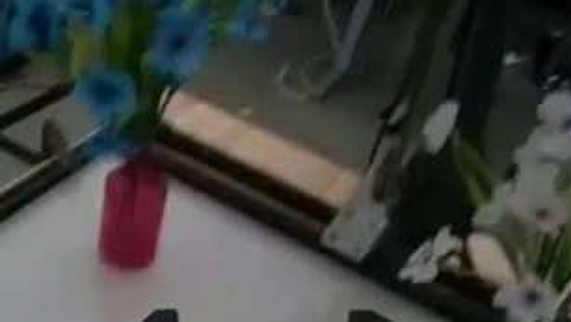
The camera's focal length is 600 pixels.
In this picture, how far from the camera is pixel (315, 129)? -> 2688 millimetres
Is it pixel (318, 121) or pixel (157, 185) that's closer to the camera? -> Pixel (157, 185)
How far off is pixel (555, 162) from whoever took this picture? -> 356 millimetres
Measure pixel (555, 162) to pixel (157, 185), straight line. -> 328 millimetres
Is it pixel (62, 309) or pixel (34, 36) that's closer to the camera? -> Pixel (34, 36)
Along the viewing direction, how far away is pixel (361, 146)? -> 2662 millimetres
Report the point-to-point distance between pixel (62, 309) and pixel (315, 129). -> 2210 millimetres
